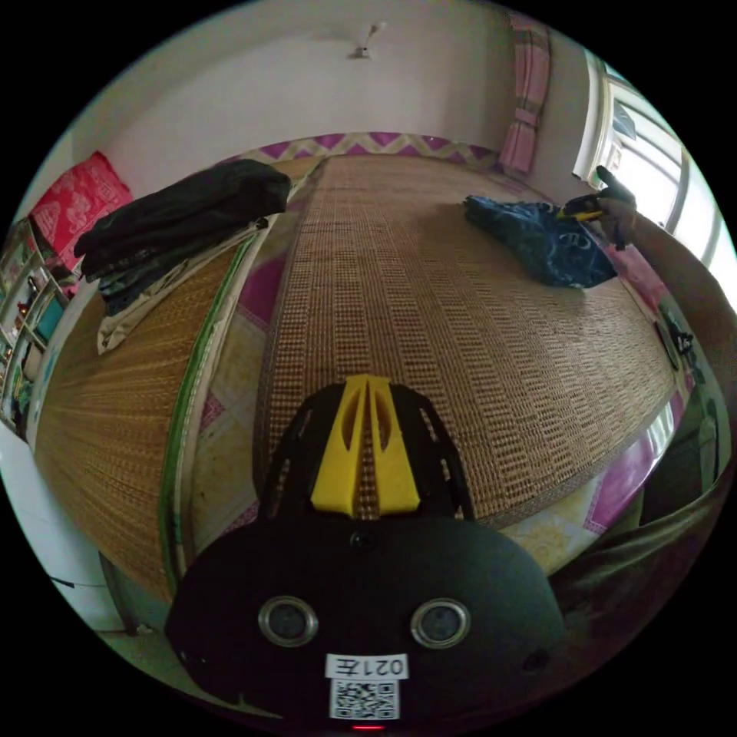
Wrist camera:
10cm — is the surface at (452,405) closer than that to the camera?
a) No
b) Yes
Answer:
a
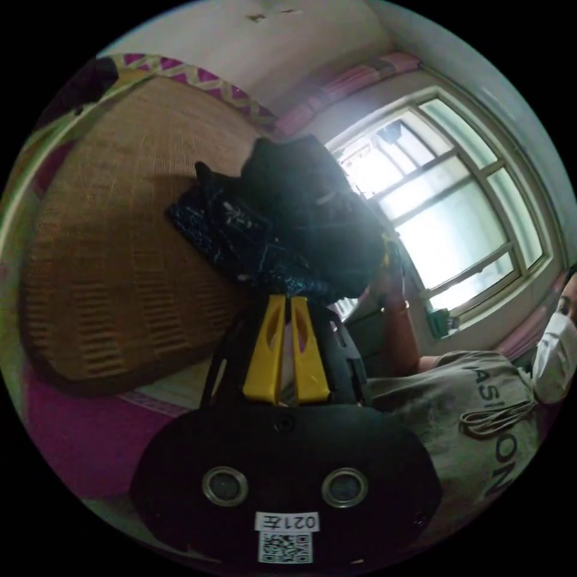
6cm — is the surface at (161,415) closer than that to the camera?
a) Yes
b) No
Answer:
b
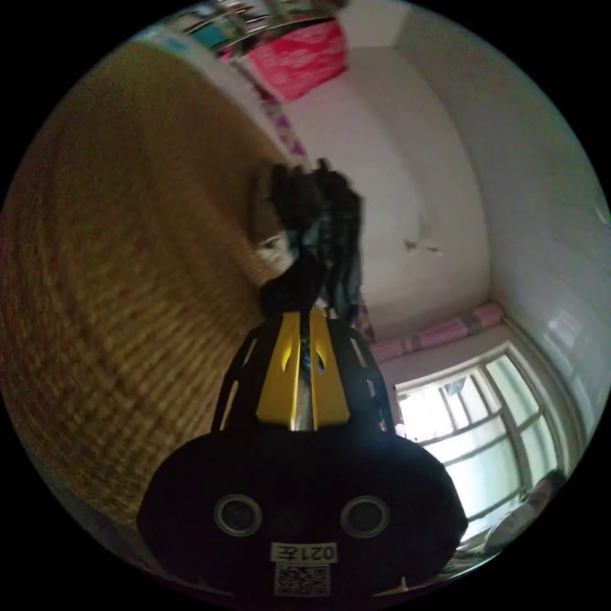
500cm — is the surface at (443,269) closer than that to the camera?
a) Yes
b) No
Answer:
a
